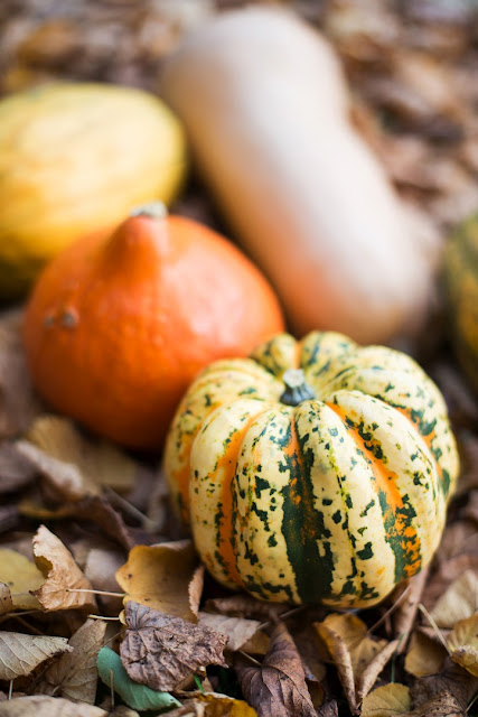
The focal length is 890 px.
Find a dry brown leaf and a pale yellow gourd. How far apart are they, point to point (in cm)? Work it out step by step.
Dry brown leaf: pixel (83, 454), depth ≈ 47.4 cm
Pale yellow gourd: pixel (299, 175), depth ≈ 52.8 cm
Offset across the image ≈ 19.9 cm
Depth offset = 52.8 - 47.4 = 5.4 cm
Distance = √(offset across the image² + depth offset²) = √(19.9² + 5.4²) = 20.6 cm
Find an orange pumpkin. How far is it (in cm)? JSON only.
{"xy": [141, 322], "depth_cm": 44.9}
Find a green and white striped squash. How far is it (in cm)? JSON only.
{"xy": [312, 468], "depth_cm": 36.9}
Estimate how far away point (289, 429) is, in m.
0.383
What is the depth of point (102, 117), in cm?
55.5
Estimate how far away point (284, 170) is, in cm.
53.1
